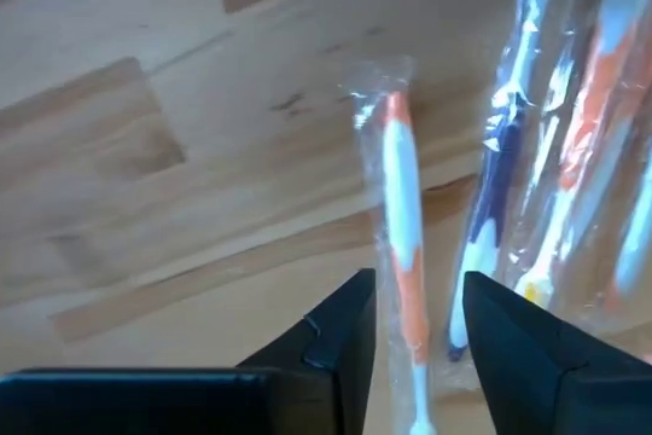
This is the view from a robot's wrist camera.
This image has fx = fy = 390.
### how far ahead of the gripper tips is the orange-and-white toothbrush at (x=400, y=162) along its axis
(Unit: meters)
0.058

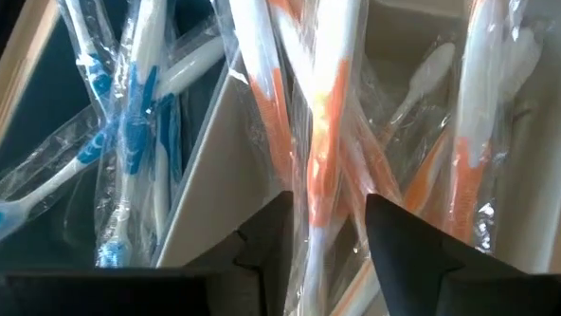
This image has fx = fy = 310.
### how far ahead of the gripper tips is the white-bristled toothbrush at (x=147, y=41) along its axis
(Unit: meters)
0.079

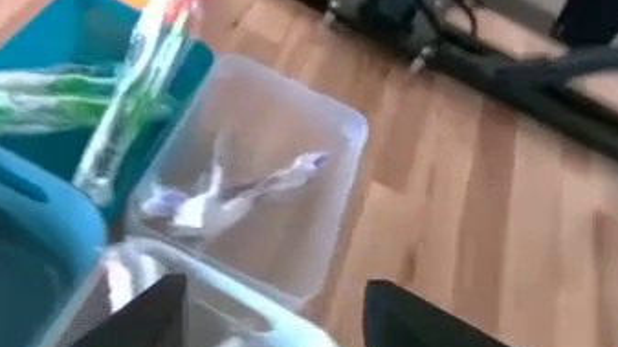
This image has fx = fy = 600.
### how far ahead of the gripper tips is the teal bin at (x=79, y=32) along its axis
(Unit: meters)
0.401

